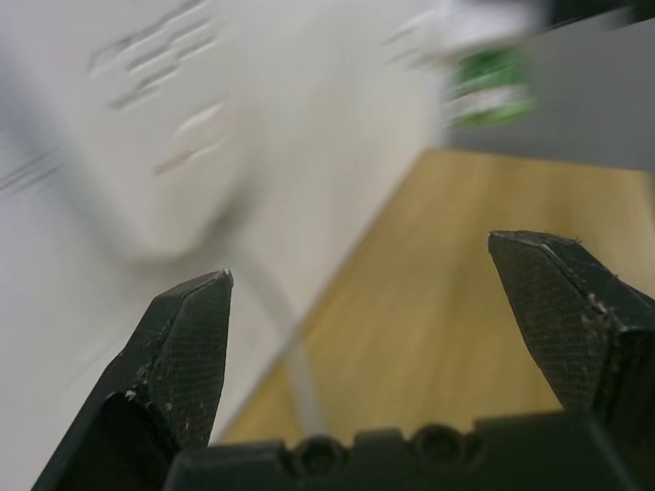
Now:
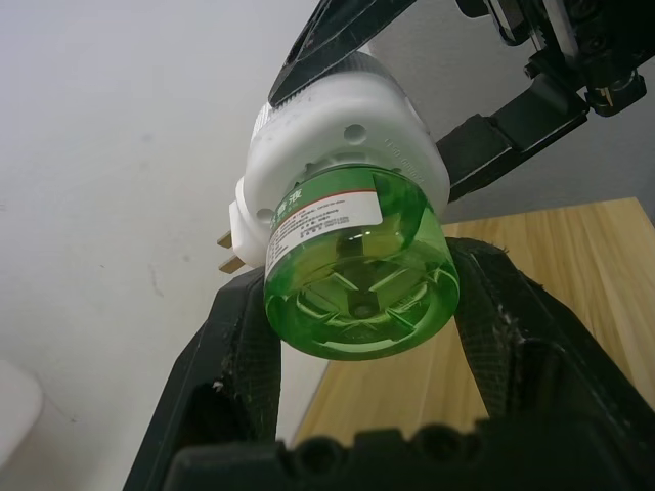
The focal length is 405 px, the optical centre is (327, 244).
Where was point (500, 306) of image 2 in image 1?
on the gripper
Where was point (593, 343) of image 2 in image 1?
on the gripper
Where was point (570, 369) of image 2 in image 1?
on the gripper
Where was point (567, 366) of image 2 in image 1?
on the gripper
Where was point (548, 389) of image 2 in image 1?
on the gripper
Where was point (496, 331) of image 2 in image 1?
on the gripper
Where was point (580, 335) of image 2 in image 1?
on the gripper
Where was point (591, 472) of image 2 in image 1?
on the gripper
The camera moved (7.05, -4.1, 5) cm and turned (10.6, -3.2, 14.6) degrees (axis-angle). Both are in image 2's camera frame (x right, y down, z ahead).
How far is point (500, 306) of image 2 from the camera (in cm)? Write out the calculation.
In image 1: it moves with the camera, so can't triangulate
Depth by eye ≈ 6.8 cm
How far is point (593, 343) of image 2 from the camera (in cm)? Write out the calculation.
In image 1: it moves with the camera, so can't triangulate
Depth by eye ≈ 6.3 cm
